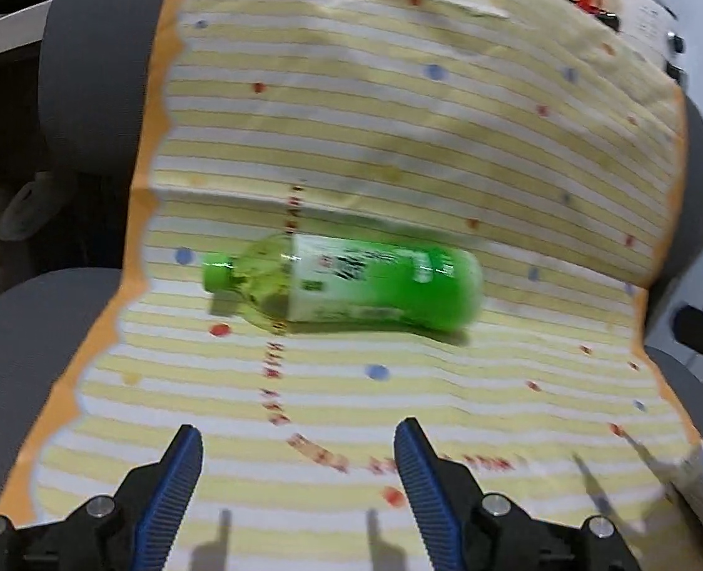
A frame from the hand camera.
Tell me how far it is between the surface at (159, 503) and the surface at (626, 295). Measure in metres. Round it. About 0.51 metres
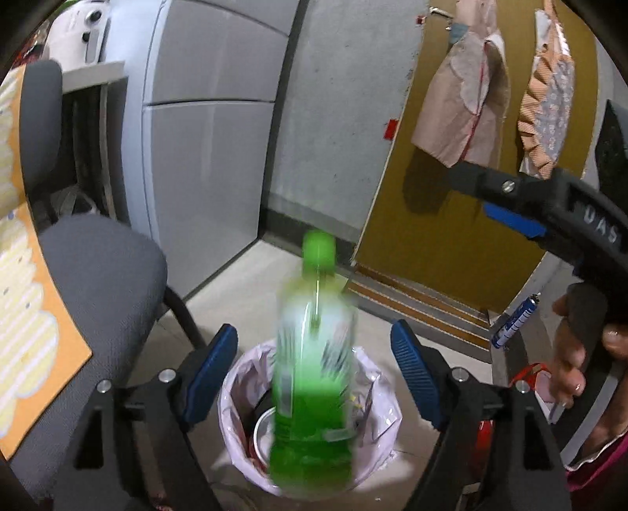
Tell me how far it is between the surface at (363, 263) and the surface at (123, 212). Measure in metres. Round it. About 0.87 metres
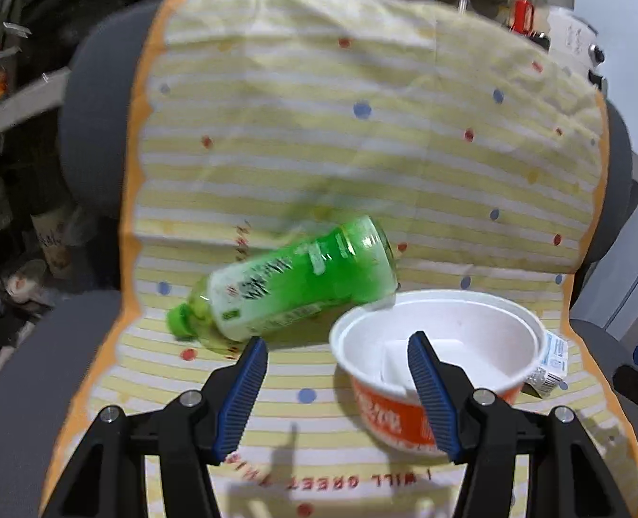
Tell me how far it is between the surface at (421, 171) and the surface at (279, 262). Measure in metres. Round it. About 0.14 metres
